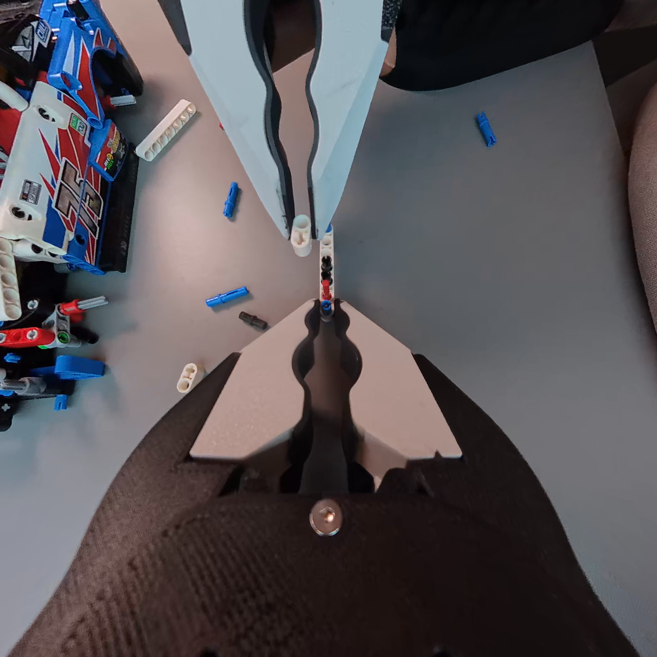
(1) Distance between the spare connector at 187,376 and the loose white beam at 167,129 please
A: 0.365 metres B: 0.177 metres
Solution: B: 0.177 metres
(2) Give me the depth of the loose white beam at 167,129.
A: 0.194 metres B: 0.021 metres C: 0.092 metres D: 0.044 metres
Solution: A: 0.194 metres
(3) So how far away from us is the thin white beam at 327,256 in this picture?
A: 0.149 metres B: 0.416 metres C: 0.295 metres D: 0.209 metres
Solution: A: 0.149 metres
